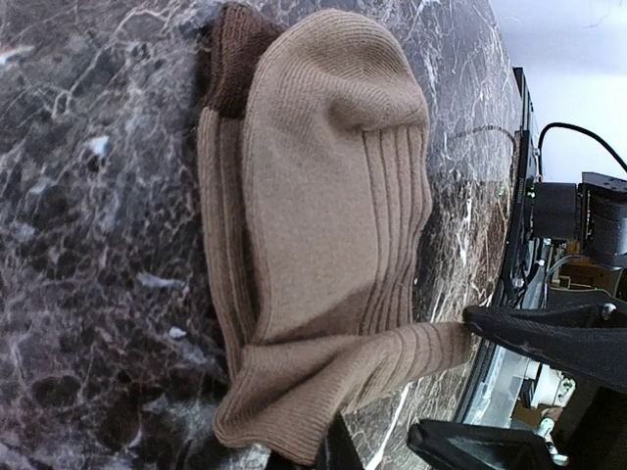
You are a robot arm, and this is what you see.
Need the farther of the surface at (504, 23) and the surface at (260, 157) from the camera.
the surface at (504, 23)
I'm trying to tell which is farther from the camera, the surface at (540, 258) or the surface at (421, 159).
the surface at (540, 258)
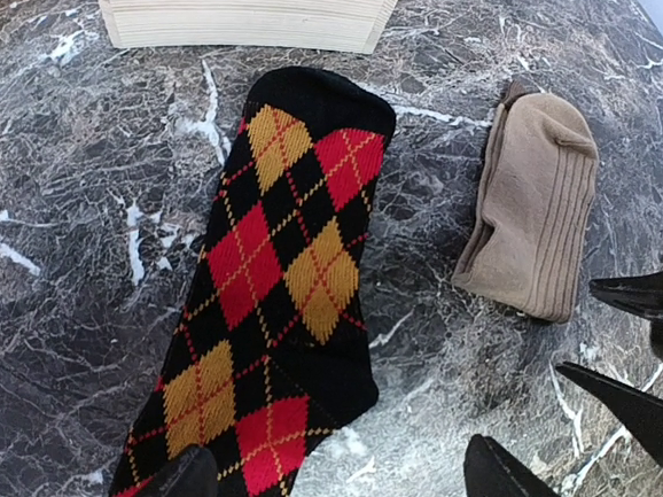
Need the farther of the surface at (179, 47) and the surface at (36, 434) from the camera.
the surface at (179, 47)
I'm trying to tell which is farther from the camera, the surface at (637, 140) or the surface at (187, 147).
the surface at (637, 140)
